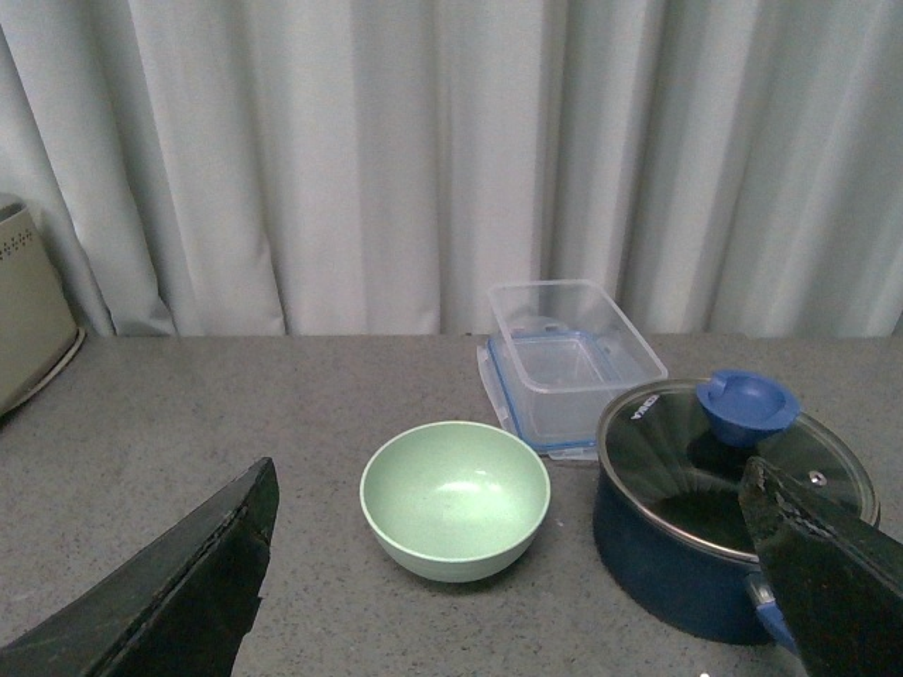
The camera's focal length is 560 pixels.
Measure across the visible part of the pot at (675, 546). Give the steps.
Physical size ≈ 13.3 cm
Opposite edges: (643, 606), (760, 439)
Size in pixels = √((760 − 643)² + (606 − 439)²) = 204 px
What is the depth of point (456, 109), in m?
0.581
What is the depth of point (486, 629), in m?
0.363
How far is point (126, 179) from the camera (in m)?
0.596
